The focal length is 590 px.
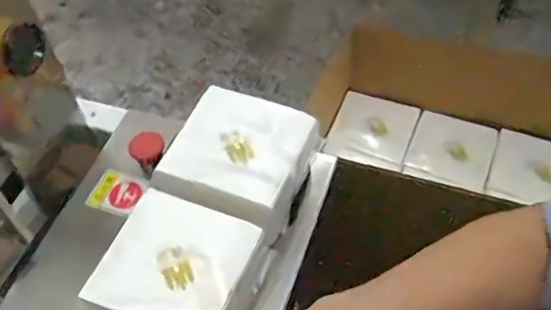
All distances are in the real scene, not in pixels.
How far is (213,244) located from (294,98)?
1401 mm

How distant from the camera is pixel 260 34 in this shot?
1.806 m

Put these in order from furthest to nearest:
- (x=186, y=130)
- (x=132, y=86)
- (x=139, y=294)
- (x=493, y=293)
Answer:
1. (x=132, y=86)
2. (x=186, y=130)
3. (x=139, y=294)
4. (x=493, y=293)

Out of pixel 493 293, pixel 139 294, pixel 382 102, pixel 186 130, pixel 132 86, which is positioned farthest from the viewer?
pixel 132 86

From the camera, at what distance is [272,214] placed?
1.749 ft

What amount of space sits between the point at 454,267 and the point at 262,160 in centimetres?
21.5

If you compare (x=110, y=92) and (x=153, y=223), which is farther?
(x=110, y=92)

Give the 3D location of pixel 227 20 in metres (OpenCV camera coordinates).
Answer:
(-0.152, -0.423, 1.858)

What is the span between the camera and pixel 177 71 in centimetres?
187.6

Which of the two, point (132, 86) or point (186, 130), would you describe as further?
point (132, 86)

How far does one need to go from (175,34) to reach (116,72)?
22.6 centimetres

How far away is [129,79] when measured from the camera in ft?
6.284

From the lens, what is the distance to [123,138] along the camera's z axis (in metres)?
0.706

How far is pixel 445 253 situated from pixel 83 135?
44.9 cm

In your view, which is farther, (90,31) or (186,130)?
(90,31)

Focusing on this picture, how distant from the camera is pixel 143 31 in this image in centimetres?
191.2

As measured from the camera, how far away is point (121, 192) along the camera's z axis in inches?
25.25

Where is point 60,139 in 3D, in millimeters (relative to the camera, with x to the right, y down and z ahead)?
(-248, -18, 681)

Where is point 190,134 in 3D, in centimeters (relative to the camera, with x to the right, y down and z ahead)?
(-8.0, -1.9, 56.0)

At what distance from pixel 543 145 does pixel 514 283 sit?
589 millimetres

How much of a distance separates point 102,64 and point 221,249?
151.9 centimetres

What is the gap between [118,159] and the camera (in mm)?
712

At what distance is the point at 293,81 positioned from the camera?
1829mm
